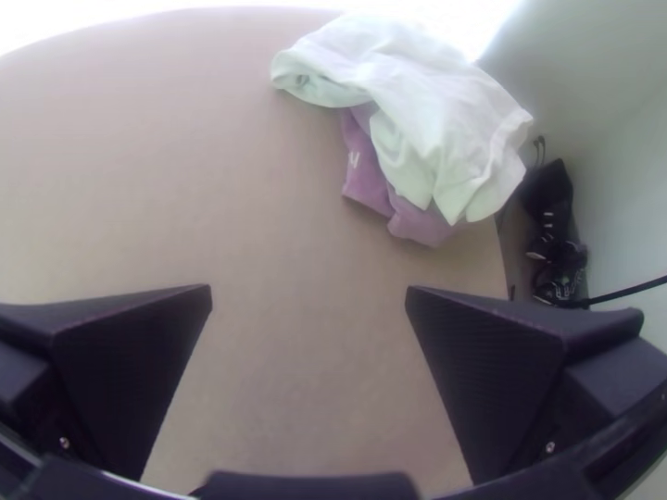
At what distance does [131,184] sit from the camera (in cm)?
28.0

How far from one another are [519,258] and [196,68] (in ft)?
5.138

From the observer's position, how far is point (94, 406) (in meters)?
0.046

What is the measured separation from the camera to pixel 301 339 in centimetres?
27.6

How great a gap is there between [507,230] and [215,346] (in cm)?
152.7

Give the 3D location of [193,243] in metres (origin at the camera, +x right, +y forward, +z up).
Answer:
(-0.131, 0.279, 0.003)

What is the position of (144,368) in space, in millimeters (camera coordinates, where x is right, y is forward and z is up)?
(-45, 64, -31)

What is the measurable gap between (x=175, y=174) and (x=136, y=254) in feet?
0.300

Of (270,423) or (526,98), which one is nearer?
(270,423)

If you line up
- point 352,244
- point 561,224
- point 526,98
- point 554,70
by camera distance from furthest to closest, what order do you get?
point 561,224 > point 526,98 > point 554,70 > point 352,244

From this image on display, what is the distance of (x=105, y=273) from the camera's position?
25.4cm

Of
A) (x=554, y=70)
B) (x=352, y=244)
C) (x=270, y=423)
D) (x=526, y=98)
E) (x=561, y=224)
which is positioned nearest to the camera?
(x=270, y=423)

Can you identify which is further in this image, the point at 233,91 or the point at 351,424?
the point at 233,91

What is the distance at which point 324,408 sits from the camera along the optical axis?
0.862 ft

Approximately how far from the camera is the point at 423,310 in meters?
0.098

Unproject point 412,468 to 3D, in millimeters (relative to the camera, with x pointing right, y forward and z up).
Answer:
(82, 258, -222)

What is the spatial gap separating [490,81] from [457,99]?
0.299 ft

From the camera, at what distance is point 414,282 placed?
1.009 feet

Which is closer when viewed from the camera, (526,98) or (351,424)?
(351,424)

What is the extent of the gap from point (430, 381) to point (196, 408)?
0.218 m

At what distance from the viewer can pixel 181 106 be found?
31.3cm

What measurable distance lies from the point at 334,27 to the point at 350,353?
14.82 inches

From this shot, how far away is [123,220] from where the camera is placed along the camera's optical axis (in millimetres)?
270
